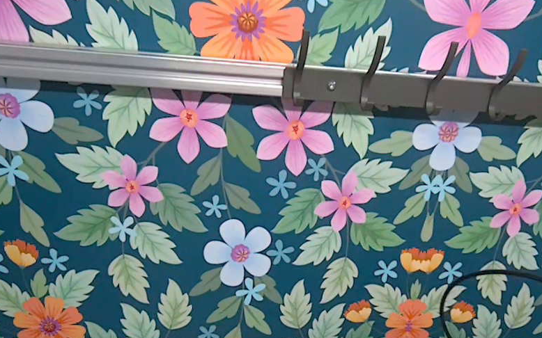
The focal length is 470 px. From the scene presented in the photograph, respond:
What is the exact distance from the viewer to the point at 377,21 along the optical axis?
1.705ft

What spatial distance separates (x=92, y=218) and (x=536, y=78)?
555 millimetres

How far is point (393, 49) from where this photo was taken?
0.530 m

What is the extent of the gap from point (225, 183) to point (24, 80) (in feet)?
0.763

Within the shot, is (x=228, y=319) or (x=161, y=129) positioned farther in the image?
(x=228, y=319)

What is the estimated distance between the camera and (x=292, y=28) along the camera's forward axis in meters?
0.518

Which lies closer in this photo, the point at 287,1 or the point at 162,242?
the point at 287,1

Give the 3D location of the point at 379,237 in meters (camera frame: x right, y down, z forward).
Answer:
(0.145, 0.088, 0.606)

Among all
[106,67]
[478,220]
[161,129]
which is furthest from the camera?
[478,220]

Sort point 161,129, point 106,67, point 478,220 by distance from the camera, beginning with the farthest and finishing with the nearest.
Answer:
1. point 478,220
2. point 161,129
3. point 106,67

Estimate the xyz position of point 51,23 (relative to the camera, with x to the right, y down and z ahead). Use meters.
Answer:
(-0.218, -0.133, 0.505)

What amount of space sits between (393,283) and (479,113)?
0.779ft

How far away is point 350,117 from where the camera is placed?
559 millimetres

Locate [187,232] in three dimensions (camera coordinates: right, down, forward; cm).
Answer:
(-10.2, 7.7, 58.4)

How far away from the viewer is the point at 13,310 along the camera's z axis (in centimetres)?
59.3

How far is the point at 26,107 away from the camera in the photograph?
533 millimetres

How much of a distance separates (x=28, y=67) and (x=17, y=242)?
0.201 meters

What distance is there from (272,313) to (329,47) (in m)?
0.329

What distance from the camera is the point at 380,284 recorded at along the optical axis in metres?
0.624

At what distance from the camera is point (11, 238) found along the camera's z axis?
57.0 centimetres

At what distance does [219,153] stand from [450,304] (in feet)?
1.256

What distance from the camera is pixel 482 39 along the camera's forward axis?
1.748 ft

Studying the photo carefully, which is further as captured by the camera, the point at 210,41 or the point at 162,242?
the point at 162,242
